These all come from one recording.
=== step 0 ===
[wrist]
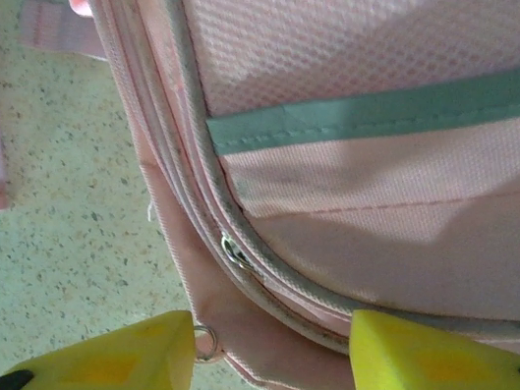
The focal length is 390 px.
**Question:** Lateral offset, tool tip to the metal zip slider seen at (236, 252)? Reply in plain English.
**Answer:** The TCP must translate sideways to align with the metal zip slider seen at (236, 252), by 0.9cm left.

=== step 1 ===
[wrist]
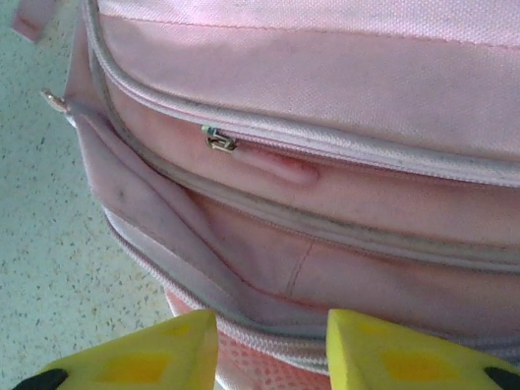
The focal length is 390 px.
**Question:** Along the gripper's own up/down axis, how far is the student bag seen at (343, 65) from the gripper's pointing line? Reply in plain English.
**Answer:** In the wrist view, the vertical jog that puts the tool tip in line with the student bag seen at (343, 65) is 5.4cm up.

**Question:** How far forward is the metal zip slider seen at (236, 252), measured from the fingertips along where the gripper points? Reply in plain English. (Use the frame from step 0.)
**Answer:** Along the gripper's pointing direction, the metal zip slider seen at (236, 252) lies ahead of the fingertips by 1.6cm.

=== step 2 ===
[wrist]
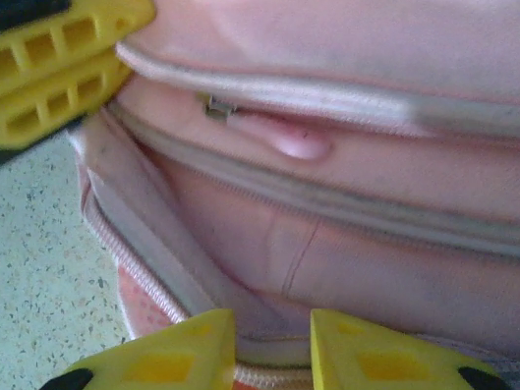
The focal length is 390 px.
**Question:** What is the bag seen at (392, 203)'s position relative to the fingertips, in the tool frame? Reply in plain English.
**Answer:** In gripper coordinates, the offset from the fingertips to the bag seen at (392, 203) is 3.9cm right, 1.3cm up and 3.9cm forward.

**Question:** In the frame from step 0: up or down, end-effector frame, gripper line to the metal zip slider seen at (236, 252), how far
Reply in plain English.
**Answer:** Measured in the wrist cam image, the metal zip slider seen at (236, 252)'s vertical distance from the end effector's aim line is 1.2cm up.

